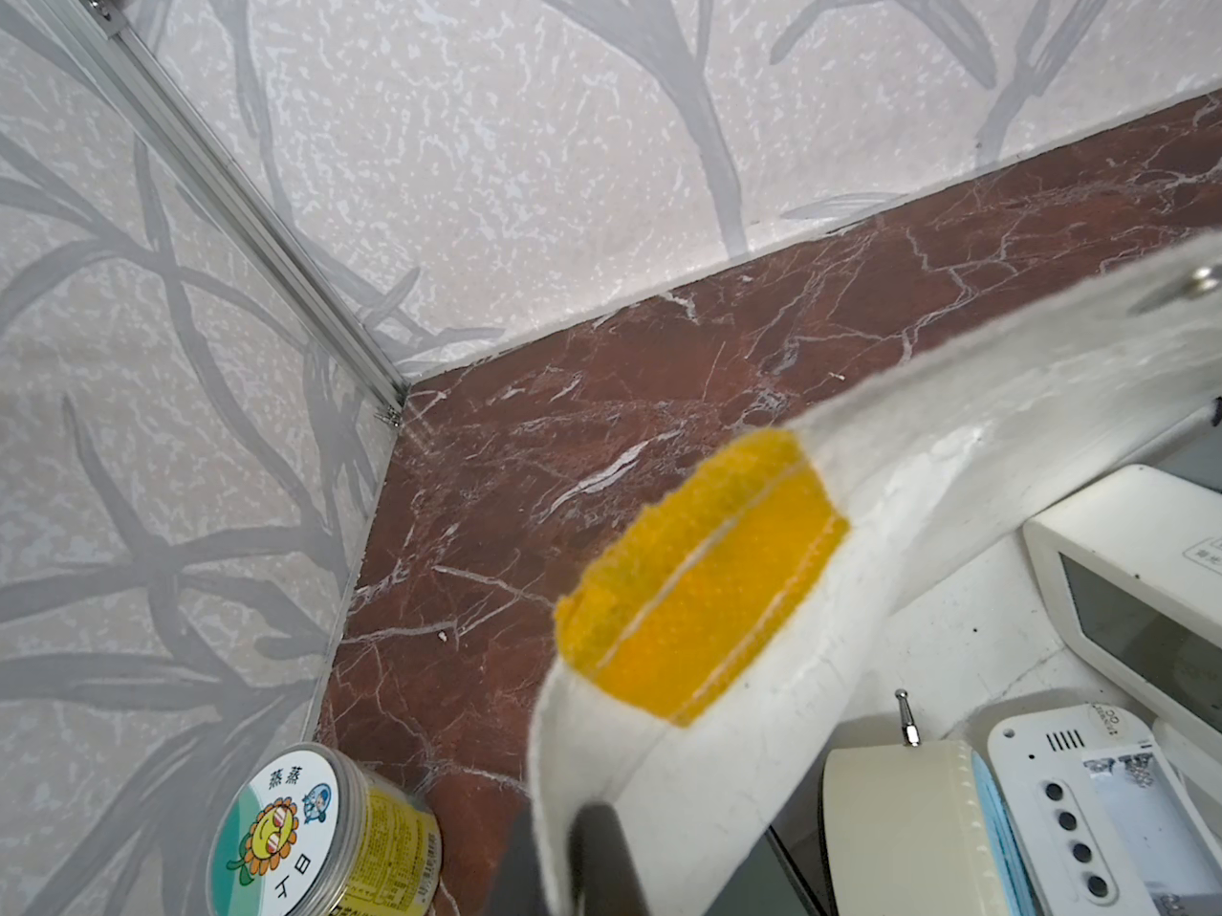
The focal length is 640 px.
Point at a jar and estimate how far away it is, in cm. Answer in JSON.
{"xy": [329, 842], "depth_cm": 29.4}
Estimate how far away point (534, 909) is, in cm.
7.3
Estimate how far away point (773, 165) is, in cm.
54.0
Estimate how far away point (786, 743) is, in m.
0.12
